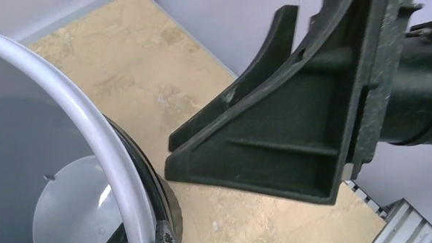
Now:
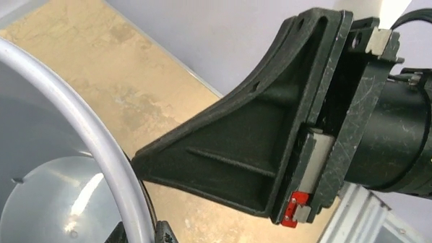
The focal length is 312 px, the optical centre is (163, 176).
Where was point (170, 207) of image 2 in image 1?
[200, 209]
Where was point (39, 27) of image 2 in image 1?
[95, 26]
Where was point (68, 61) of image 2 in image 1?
[117, 59]
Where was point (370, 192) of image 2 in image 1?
[423, 219]
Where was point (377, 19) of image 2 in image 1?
out of view
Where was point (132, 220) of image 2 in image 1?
moved
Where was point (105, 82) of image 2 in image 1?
[150, 81]
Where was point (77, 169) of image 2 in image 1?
hidden
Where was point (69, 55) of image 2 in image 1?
[119, 54]
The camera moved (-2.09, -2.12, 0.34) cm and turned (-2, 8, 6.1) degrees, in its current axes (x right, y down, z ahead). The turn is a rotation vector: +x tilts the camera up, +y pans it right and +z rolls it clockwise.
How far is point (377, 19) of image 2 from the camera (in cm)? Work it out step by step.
Same point in image 1: out of view, so can't triangulate
Estimated depth ~ 12.2 cm
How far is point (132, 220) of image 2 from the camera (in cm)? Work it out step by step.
Same point in image 1: it moved, so can't triangulate
Estimated depth ~ 10.8 cm
